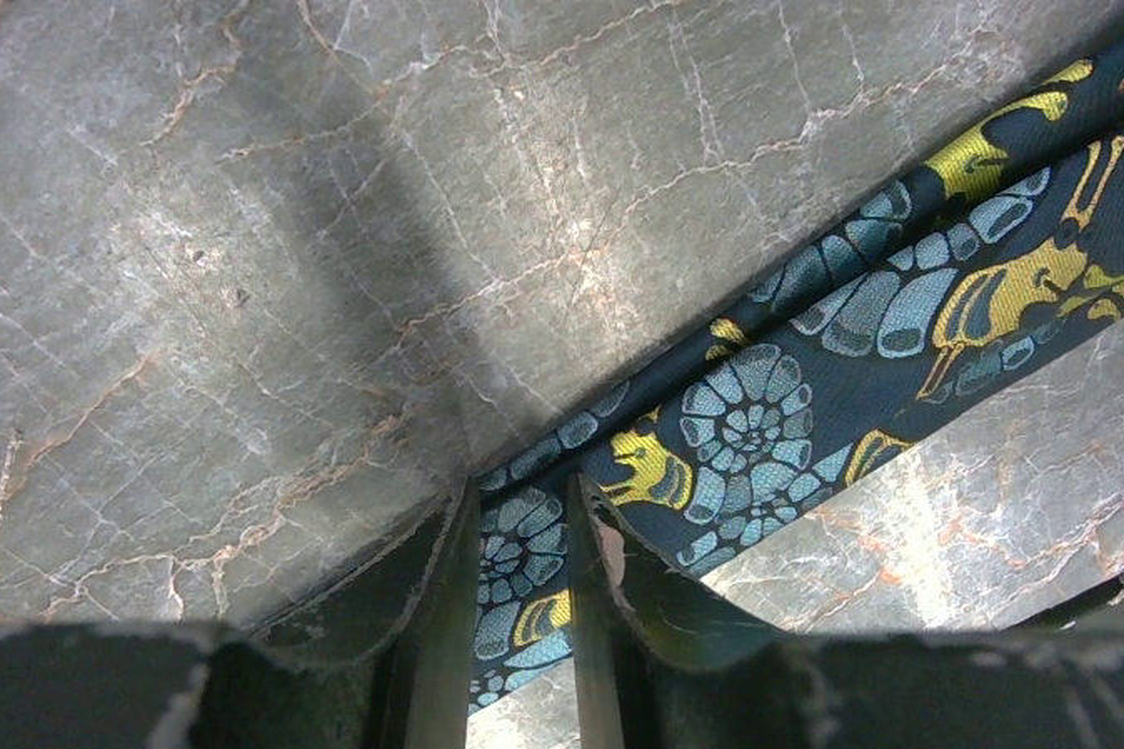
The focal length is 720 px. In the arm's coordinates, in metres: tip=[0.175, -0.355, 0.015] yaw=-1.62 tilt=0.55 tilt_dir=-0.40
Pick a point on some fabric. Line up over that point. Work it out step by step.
Fabric: at (1041, 226)
Spot straight below the gripper: (518, 488)
Gap right in the image ~ 0.108 m
Gap up in the image ~ 0.052 m
Image right, in the arm's axes = (cos(yaw), sin(yaw)) = (cos(-1.62), sin(-1.62)) = (-0.049, -0.999)
Image up, in the arm's axes = (-sin(yaw), cos(yaw)) = (0.999, -0.049)
Move = gap right * image right + gap up * image up = 0.108 * (-0.049, -0.999) + 0.052 * (0.999, -0.049) = (0.047, -0.110) m
Goal = tip + move = (0.175, -0.355) + (0.047, -0.110) = (0.222, -0.465) m
Length of the move = sqrt(0.047**2 + (-0.110)**2) = 0.120 m
Lined up already (within 0.02 m)? 0.120 >= 0.02, so no
